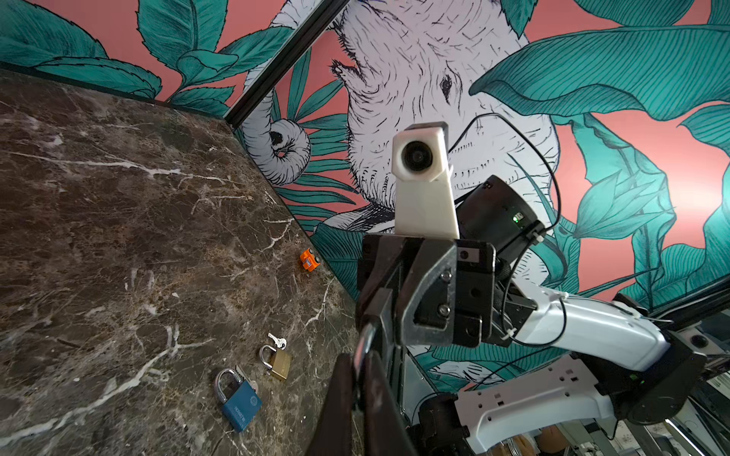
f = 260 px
<question>Where is the brass padlock left-right relative to the gripper fingers, and how far? A rough figure will do.</question>
<answer>11 centimeters to the left, approximately.</answer>
<question>The brass padlock: how far in front of the fingers, along the direction the hand points? A rough figure will do.</question>
<answer>18 centimeters.</answer>
